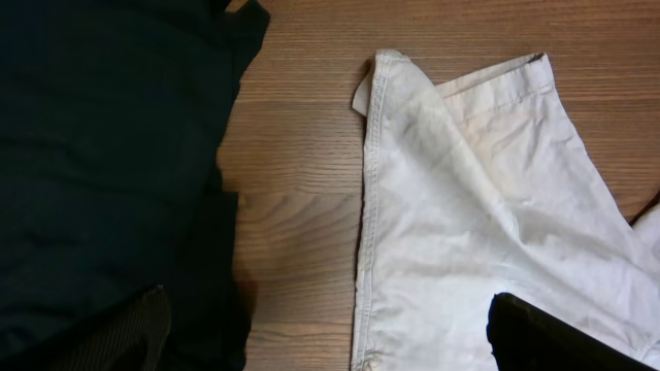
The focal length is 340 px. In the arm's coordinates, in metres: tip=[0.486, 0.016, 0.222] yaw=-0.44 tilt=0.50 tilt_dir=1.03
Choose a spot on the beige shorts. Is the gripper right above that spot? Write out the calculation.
Beige shorts: at (493, 220)
Spot straight below the gripper: (317, 231)
Offset right in the picture ≈ 0.174 m
Offset up in the picture ≈ 0.012 m
Picture right, in the arm's axes = (cos(yaw), sin(yaw)) = (cos(-0.44), sin(-0.44)) = (0.905, -0.426)
Picture up, in the arm's axes = (-sin(yaw), cos(yaw)) = (0.426, 0.905)
Move = offset right × picture right + offset up × picture up = 0.174 × (0.905, -0.426) + 0.012 × (0.426, 0.905) = (0.163, -0.063) m
New position = tip + move = (0.486, 0.016) + (0.163, -0.063) = (0.649, -0.047) m
Length of the move = √(0.163² + (-0.063)²) = 0.175 m
Lined up (within 0.02 m)? 0.175 ≥ 0.02, so no
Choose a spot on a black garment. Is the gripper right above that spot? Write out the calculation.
Black garment: at (122, 68)
Spot straight below the gripper: (317, 231)
Offset right in the picture ≈ -0.172 m
Offset up in the picture ≈ 0.144 m
Picture right, in the arm's axes = (cos(yaw), sin(yaw)) = (cos(-0.44), sin(-0.44)) = (0.905, -0.426)
Picture up, in the arm's axes = (-sin(yaw), cos(yaw)) = (0.426, 0.905)
Move = offset right × picture right + offset up × picture up = -0.172 × (0.905, -0.426) + 0.144 × (0.426, 0.905) = (-0.094, 0.204) m
New position = tip + move = (0.486, 0.016) + (-0.094, 0.204) = (0.392, 0.220) m
Length of the move = √((-0.094)² + 0.204²) = 0.225 m
Lined up (within 0.02 m)? 0.225 ≥ 0.02, so no
